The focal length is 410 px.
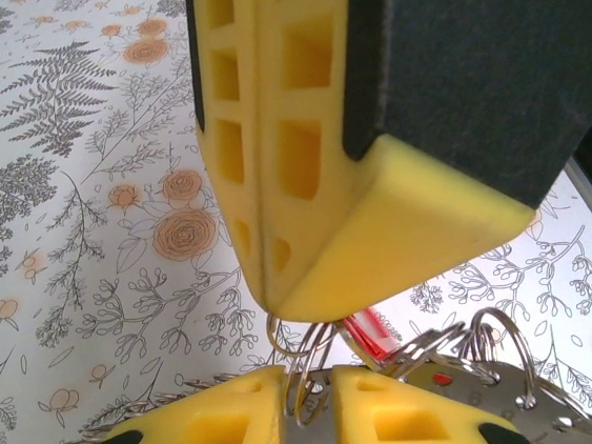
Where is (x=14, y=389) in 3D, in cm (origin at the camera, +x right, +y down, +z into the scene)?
(-14.0, 8.3, 20.1)

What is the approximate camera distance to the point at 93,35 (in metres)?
0.40

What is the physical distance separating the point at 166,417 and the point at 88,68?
37.9cm

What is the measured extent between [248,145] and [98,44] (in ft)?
1.33

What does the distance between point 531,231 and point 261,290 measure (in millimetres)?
233

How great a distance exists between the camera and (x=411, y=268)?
59 millimetres

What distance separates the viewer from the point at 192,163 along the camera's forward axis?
29.1 cm

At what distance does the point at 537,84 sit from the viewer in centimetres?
5.1

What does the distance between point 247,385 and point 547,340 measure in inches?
7.44

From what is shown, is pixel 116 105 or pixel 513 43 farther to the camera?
pixel 116 105

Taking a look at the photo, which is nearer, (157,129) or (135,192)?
(135,192)

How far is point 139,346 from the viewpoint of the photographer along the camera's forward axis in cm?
21.2

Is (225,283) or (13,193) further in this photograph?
(13,193)

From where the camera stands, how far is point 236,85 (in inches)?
2.68

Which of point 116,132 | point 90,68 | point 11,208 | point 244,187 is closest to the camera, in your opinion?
point 244,187

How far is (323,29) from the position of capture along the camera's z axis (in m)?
0.05

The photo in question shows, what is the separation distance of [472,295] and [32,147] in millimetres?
321

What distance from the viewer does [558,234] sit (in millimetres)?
244

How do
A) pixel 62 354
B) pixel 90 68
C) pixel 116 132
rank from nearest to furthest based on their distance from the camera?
pixel 62 354 → pixel 116 132 → pixel 90 68

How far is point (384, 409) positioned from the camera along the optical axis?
7.0 centimetres

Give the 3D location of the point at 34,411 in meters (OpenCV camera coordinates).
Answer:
(-0.126, 0.091, 0.194)

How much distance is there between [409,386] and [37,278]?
23.7 centimetres

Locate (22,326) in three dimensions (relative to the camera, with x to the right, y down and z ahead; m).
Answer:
(-0.149, 0.057, 0.221)
